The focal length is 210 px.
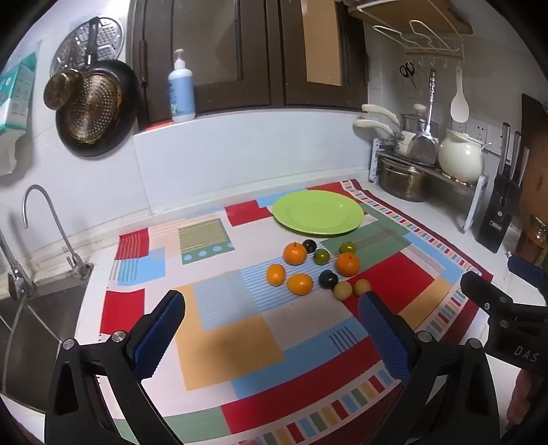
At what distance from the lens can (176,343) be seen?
23.4 cm

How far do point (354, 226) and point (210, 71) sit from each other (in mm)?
529

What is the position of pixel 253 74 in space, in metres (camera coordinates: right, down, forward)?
(-0.048, -0.427, 0.452)

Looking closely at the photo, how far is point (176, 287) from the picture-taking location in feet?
1.06

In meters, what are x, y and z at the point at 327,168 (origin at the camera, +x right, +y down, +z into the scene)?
(0.176, -0.201, 0.625)

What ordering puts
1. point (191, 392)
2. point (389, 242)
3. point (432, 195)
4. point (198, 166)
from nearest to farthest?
point (191, 392)
point (389, 242)
point (198, 166)
point (432, 195)

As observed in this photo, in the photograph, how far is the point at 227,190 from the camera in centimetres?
52.8

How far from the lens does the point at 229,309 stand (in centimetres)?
28.6

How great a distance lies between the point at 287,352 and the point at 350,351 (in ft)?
0.26

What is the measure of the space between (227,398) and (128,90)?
543mm

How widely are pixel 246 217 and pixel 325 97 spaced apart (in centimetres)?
46.7

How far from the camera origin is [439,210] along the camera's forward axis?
51.8 cm

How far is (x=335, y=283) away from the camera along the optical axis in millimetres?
299

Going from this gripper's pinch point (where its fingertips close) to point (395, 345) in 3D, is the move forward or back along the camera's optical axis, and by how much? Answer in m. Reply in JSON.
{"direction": "back", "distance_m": 0.069}

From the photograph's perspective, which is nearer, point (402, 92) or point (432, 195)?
point (402, 92)

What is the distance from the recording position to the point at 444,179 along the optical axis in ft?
1.36

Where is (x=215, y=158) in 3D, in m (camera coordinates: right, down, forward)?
(-0.136, -0.178, 0.474)

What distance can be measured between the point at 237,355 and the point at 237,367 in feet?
0.06

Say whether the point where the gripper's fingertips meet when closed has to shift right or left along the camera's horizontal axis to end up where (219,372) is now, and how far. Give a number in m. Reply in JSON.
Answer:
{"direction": "left", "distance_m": 0.061}

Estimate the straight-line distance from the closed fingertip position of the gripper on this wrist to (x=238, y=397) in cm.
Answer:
15.9

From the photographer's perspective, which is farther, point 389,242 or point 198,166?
point 198,166

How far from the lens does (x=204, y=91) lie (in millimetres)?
431

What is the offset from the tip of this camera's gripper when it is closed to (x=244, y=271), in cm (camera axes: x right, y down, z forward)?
(-4.5, 3.3, 22.2)

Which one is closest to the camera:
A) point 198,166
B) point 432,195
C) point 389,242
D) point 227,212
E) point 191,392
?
point 191,392

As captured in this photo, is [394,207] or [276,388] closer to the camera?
[276,388]

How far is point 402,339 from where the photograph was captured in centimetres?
6.1

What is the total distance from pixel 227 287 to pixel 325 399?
22.2 centimetres
